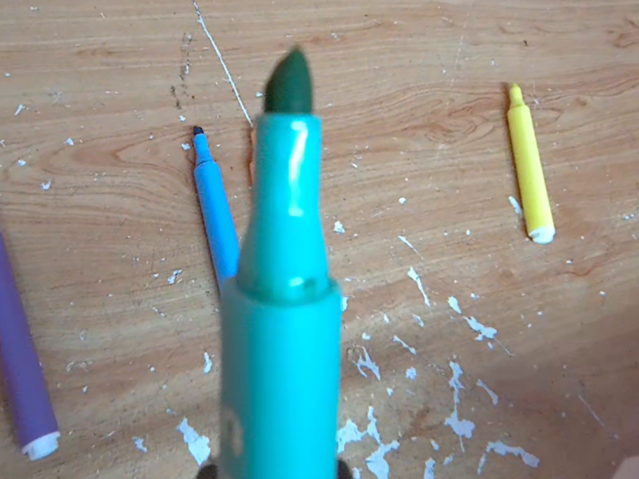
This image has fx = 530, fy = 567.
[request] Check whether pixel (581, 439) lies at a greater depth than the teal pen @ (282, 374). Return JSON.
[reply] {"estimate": true}
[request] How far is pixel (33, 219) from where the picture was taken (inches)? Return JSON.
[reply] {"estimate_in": 10.1}
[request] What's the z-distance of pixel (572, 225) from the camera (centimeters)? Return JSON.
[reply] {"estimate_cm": 39.1}
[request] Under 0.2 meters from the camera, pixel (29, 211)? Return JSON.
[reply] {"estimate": false}
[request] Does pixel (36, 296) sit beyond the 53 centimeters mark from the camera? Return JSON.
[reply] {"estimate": false}
